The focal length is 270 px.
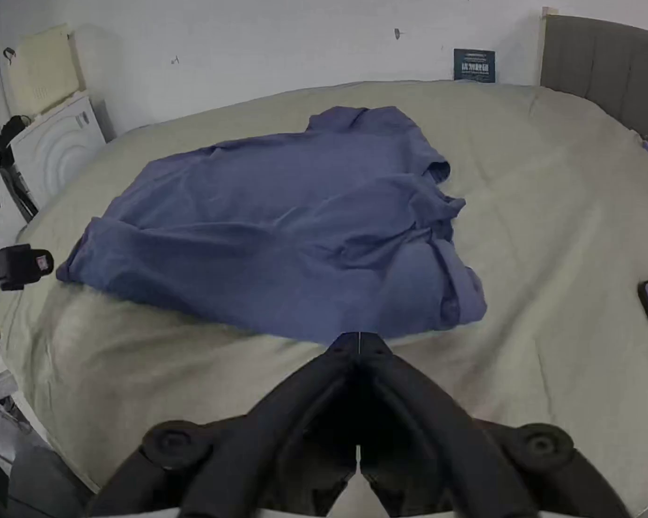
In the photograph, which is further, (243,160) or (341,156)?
(243,160)

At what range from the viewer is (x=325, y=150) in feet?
1.284

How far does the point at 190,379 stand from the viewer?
0.206 metres

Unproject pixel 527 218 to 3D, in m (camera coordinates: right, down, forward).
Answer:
(0.229, -0.039, 0.237)

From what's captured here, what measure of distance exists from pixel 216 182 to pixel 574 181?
21.31 inches

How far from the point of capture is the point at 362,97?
65.5 centimetres

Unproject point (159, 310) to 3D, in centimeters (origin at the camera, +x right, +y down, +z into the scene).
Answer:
(-17.4, 5.9, 24.9)

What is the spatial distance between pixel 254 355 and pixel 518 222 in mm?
299

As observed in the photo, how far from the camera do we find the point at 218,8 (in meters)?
0.685

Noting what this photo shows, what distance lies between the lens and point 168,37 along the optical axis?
77.7cm

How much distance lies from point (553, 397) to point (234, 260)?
0.954 ft

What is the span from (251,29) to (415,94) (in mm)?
721

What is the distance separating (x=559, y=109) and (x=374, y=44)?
69.1cm

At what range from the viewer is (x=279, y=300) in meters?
0.230

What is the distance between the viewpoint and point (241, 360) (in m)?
0.213

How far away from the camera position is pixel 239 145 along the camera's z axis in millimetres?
467

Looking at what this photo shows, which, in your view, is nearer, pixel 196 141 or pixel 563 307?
pixel 563 307

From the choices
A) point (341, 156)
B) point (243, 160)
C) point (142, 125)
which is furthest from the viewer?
point (142, 125)

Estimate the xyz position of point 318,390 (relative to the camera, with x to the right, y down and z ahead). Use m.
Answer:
(-0.003, 0.040, 0.077)

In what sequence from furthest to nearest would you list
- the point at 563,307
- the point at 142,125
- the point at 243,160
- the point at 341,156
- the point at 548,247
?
the point at 142,125 → the point at 243,160 → the point at 341,156 → the point at 548,247 → the point at 563,307

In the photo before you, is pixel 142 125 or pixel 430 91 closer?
pixel 430 91

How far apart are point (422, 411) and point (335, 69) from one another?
108.9 cm

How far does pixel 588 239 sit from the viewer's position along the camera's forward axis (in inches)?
7.61
